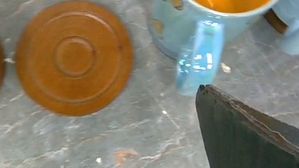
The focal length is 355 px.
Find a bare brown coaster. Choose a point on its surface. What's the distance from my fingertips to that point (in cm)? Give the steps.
Where the fingertips would meet: pixel (96, 91), depth ≈ 15.0 cm
Bare brown coaster: pixel (74, 58), depth ≈ 33.0 cm
Ahead = object depth - fingertip depth = 33.0 - 15.0 = 18.0 cm
Right of the fingertips ≈ -2.2 cm
Down from the fingertips ≈ -1.1 cm
Straight-line distance = √(ahead² + right² + down²) = √(18.0² + (-2.2)² + (-1.1)²) = 18.2 cm
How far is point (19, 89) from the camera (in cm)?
33.2
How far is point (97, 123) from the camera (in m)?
0.321
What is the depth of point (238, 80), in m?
0.326
